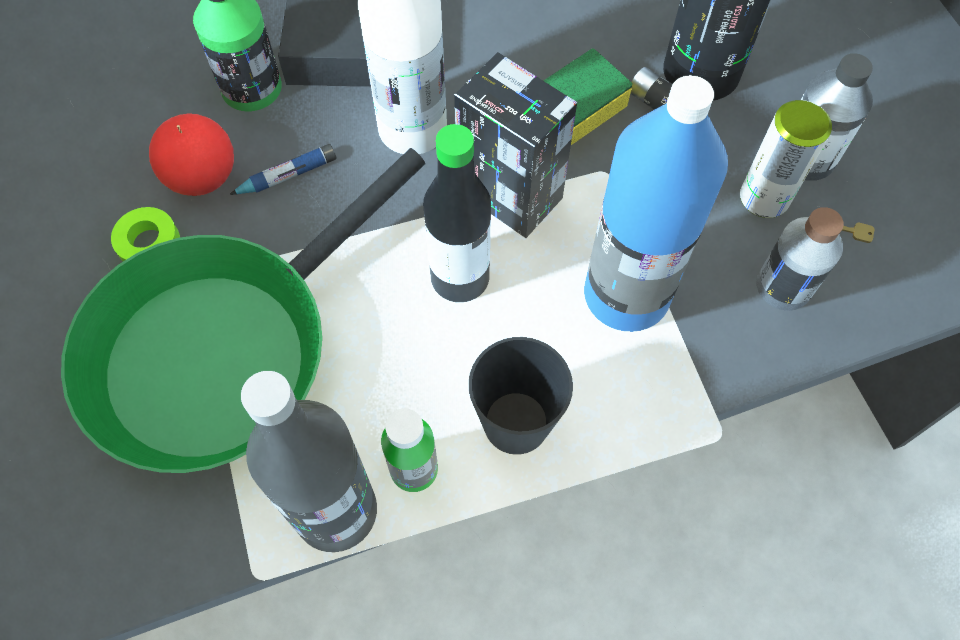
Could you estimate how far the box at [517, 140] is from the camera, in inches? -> Around 32.3 inches.
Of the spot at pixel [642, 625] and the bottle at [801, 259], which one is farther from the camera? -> The spot at pixel [642, 625].
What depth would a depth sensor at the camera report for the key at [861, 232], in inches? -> Around 37.6 inches.
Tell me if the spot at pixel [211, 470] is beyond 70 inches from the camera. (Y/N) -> N.
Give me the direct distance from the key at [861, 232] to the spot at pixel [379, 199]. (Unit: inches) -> Around 19.6 inches.
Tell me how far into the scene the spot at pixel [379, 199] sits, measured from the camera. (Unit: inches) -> Around 35.6 inches.
